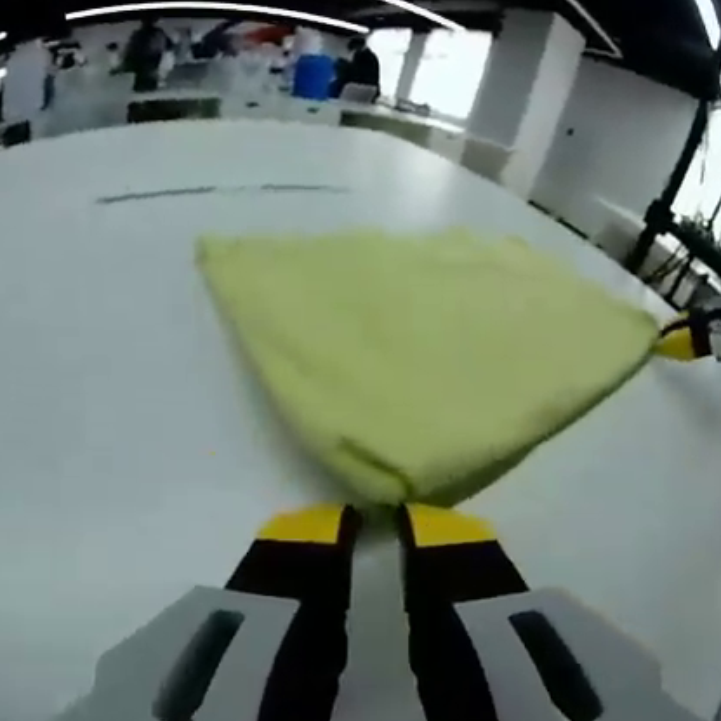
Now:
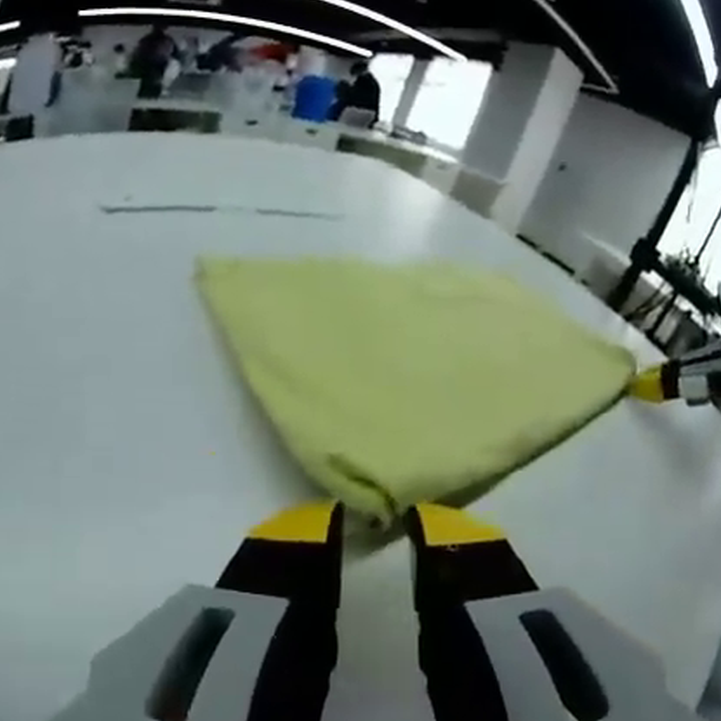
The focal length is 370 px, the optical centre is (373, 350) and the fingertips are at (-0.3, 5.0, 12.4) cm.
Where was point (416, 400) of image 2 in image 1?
[433, 371]
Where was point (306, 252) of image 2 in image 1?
[313, 226]
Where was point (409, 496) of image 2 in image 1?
[427, 479]
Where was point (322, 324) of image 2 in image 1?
[331, 297]
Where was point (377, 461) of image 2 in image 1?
[392, 443]
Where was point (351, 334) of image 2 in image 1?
[362, 306]
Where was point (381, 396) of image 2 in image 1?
[396, 370]
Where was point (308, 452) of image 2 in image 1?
[319, 437]
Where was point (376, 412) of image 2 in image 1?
[391, 387]
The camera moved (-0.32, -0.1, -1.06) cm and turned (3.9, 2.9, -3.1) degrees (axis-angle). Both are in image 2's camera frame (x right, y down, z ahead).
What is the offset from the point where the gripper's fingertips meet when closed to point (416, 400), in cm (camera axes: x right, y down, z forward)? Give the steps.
Same point in image 1: (433, 371)
Lens distortion: small
Without the rotation = (433, 371) rotated by (-3.9, -2.9, 3.1) degrees = (412, 399)
Disparity in x = 412 - 416 = -4 px, too small to triangulate
Depth by eye ≈ 19.5 cm
Right of the camera = (x - centre x) · depth / focal length = (416 - 373) · 19.5 / 370 = 2.3 cm
Down from the camera = (y - centre y) · depth / focal length = (400 - 350) · 19.5 / 370 = 2.6 cm
Offset = (right, down, depth) - fingertips = (2.3, 2.6, 19.5) - (-0.3, 5.0, 12.4) = (2.6, -2.4, 7.1) cm
Between the fingers? no
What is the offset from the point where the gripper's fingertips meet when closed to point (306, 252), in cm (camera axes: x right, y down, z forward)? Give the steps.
Same point in image 1: (313, 226)
Lens distortion: small
Without the rotation = (313, 226) rotated by (-3.9, -2.9, 3.1) degrees = (301, 249)
Disparity in x = 301 - 306 = -5 px, too small to triangulate
Depth by eye ≈ 31.8 cm
Right of the camera ≈ -5.9 cm
Down from the camera ≈ -8.7 cm
Offset = (right, down, depth) - fingertips = (-5.9, -8.7, 31.8) - (-0.3, 5.0, 12.4) = (-5.6, -13.7, 19.4) cm
Between the fingers? no
